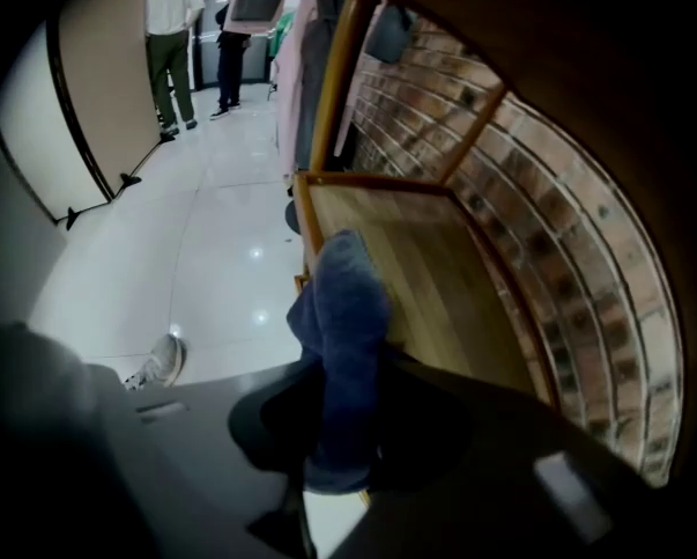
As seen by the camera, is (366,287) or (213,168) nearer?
(366,287)

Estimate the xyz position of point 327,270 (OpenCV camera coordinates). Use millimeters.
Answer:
(-13, -6, 107)

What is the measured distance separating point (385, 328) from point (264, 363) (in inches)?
19.91

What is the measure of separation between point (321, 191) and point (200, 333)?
0.573 m

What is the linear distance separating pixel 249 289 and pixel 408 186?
1.851ft

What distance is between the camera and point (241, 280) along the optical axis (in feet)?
1.835

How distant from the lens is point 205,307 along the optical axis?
0.483 metres

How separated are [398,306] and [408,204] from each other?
6.37 inches

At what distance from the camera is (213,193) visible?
0.700 meters

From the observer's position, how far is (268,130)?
3.757ft

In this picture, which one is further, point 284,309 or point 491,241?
point 284,309

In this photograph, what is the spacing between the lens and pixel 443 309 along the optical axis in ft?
0.580

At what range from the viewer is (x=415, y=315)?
0.162 metres

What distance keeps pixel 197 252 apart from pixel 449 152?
88.5cm

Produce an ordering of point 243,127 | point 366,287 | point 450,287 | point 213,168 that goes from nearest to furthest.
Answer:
point 366,287 → point 450,287 → point 213,168 → point 243,127

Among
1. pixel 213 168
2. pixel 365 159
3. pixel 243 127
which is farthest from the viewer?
pixel 243 127

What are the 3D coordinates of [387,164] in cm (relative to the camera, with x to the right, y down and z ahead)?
(13.8, -40.3, 54.0)

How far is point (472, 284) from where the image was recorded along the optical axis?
213mm

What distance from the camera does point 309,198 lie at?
177 millimetres

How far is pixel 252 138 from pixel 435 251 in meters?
1.600

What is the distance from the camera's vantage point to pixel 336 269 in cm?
10.6

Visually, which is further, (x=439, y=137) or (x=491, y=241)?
(x=439, y=137)

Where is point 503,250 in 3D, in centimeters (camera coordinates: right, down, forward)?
(29.8, -5.4, 26.7)
